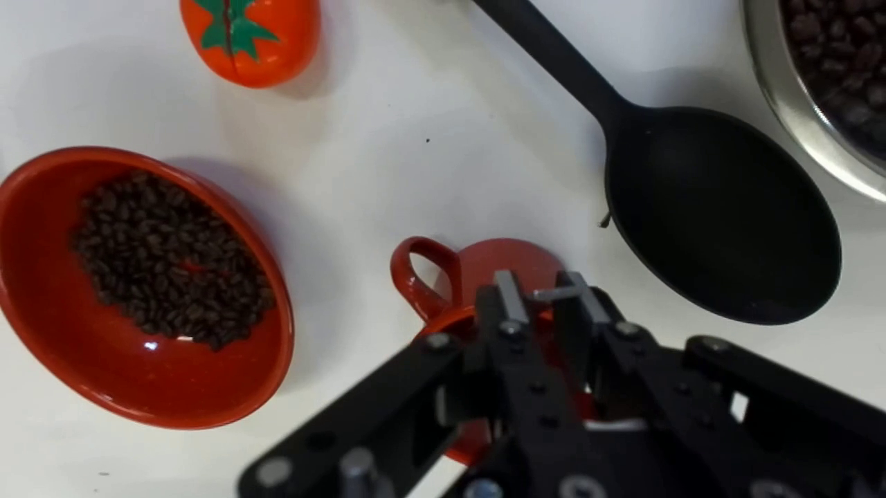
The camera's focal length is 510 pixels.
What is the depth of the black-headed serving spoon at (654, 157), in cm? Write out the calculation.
Physical size ≈ 17.8 cm
Edge pixels: (498, 25), (826, 302)
Size in the image = √((826 − 498)² + (302 − 25)²) = 429 px
Depth = focal length × physical size ÷ size in the image = 510 × 17.8 ÷ 429 = 21.2 cm
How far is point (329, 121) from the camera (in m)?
0.256
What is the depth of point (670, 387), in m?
0.099
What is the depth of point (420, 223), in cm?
27.4
